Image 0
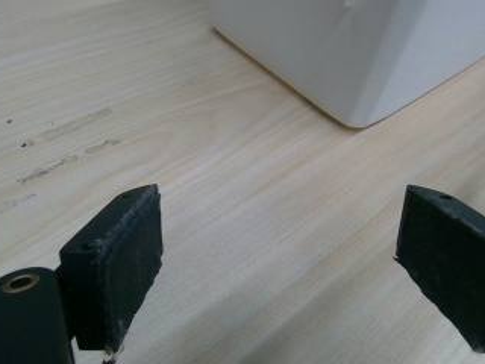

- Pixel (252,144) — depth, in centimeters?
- 18.9 cm
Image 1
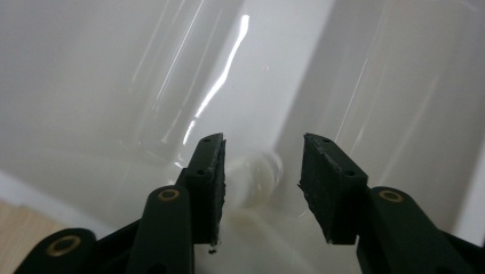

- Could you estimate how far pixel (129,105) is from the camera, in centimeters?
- 21.5 cm
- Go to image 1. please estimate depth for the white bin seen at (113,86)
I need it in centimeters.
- 21.9 cm
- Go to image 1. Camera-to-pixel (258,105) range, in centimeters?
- 20.7 cm
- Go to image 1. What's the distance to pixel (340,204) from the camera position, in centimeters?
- 7.5 cm
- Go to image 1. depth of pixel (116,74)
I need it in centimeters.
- 22.0 cm
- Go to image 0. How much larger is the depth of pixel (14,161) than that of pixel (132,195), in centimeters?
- 8.4 cm
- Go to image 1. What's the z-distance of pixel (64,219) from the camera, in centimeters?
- 20.9 cm
